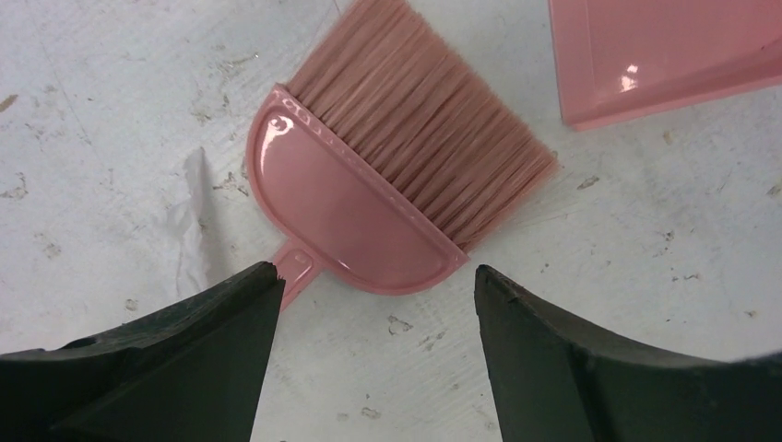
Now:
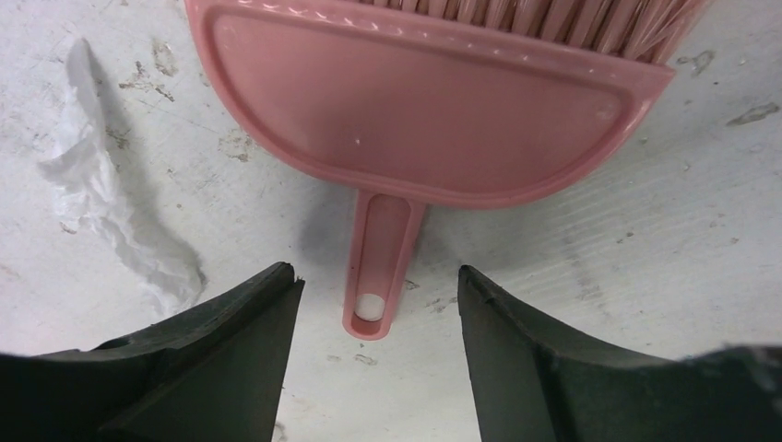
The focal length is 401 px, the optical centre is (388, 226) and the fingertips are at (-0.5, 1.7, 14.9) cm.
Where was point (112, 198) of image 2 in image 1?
[195, 254]
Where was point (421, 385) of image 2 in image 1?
[420, 436]
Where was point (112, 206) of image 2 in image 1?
[194, 260]
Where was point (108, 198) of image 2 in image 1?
[191, 258]
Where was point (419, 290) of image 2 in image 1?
[413, 330]
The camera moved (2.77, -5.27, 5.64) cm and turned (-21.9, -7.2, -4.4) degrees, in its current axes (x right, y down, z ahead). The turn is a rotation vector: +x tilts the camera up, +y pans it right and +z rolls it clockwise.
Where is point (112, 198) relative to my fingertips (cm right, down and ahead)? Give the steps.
Match in image 1: (195, 254)
Lens distortion: small
Without the rotation = (195, 254) rotated by (21.9, 7.2, 4.4) degrees = (250, 86)
Disparity in x = 250 - 112 = 138 px
Pixels from centre = 250 - 388 = -138 px
Depth = (focal length * move right - pixels from centre * move ahead) / disparity = (401 * 2.77 - (-138) * 5.64) / 138 = (1110.77 - (-778.32)) / 138 = 1889.09 / 138 = 13.7 cm
Right of the camera ~ -9.6 cm
Down from the camera ~ -1.0 cm
Offset = (right, down, depth) - fingertips = (-9.6, -1.0, 13.7) - (-0.5, 1.7, 14.9) = (-9.1, -2.7, -1.2) cm
Between the fingers? no
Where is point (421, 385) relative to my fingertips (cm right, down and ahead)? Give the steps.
Match in image 1: (420, 436)
Lens distortion: small
Without the rotation = (420, 436) rotated by (21.9, 7.2, 4.4) degrees = (456, 271)
Disparity in y = 271 - 385 = -114 px
Pixels from centre = 271 - 226 = 45 px
Depth = (focal length * move down - pixels from centre * move ahead) / disparity = (401 * (-5.27) - 45 * 5.64) / (-114) = (-2113.27 - 253.8) / (-114) = -2367.07 / (-114) = 20.8 cm
Right of the camera = (x - centre x) * depth / focal length = (421 - 388) * 20.8 / 401 = 1.7 cm
Down from the camera = (y - centre y) * depth / focal length = (385 - 226) * 20.8 / 401 = 8.2 cm
Offset = (right, down, depth) - fingertips = (1.7, 8.2, 20.8) - (-0.5, 1.7, 14.9) = (2.2, 6.5, 5.9) cm
Between the fingers? no
